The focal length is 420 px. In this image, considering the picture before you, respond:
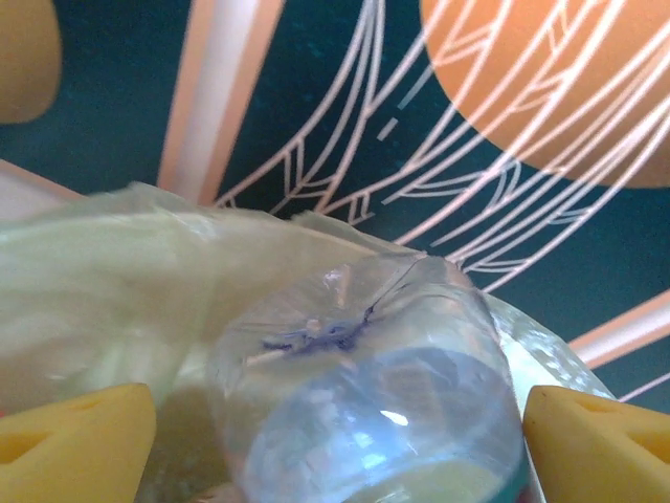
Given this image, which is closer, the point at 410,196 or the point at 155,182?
the point at 410,196

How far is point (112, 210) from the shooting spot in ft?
0.354

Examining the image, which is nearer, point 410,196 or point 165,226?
point 165,226

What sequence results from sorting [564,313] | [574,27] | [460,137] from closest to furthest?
[574,27], [460,137], [564,313]

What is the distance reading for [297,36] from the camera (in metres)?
0.211

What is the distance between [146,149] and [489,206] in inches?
9.11

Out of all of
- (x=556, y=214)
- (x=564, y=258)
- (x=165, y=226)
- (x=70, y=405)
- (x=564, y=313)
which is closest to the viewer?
(x=70, y=405)

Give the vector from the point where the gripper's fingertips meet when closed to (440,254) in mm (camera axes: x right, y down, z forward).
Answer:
(76, -34, 205)

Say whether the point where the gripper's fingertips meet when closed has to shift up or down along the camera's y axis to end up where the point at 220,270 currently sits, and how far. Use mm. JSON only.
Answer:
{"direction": "up", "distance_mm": 29}

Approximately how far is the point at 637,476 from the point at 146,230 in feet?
0.388

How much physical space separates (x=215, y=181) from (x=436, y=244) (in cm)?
16.2

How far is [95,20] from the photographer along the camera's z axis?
0.736 ft

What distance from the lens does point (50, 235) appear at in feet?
0.327

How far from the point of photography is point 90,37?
23.2 cm

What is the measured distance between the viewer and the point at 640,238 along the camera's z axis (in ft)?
0.852

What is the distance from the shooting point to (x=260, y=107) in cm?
24.4

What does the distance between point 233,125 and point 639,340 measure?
13.58 inches

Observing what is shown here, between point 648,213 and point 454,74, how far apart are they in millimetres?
148

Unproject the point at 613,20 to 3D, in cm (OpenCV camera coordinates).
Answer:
(12.5, -10.4, 18.3)

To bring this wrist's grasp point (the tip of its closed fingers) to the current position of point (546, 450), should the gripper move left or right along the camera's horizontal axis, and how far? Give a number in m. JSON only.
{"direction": "right", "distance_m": 0.044}

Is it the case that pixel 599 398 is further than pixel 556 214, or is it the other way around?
pixel 556 214

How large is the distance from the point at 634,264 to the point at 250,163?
26.5 centimetres

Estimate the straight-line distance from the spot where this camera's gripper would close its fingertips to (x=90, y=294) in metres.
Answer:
0.079

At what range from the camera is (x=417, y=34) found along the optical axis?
201mm

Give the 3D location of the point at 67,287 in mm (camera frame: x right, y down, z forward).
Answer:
(-72, 9, 112)

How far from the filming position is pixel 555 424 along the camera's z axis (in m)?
0.084

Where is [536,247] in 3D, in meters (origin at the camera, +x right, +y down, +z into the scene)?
(0.138, -0.004, 0.280)
